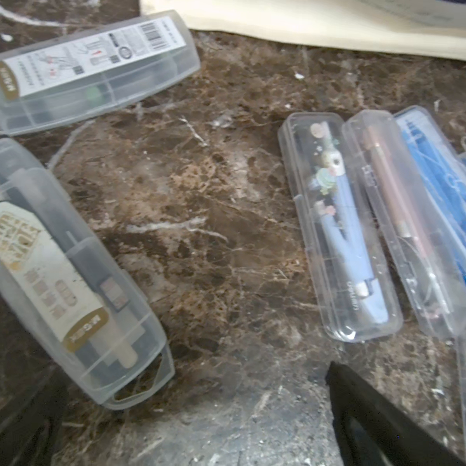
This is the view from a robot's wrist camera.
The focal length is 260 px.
find the forward offset of the case near (358, 303) from the fingertips along the gripper's axis
Answer in a sentence.
Depth-wise, along the approach, the case near (358, 303) lies in front of the fingers by 5.5 centimetres.
